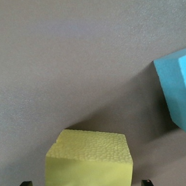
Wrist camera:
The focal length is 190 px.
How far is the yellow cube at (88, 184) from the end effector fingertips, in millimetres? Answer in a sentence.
Right now, the yellow cube at (88, 184) is 41 millimetres from the gripper tips.
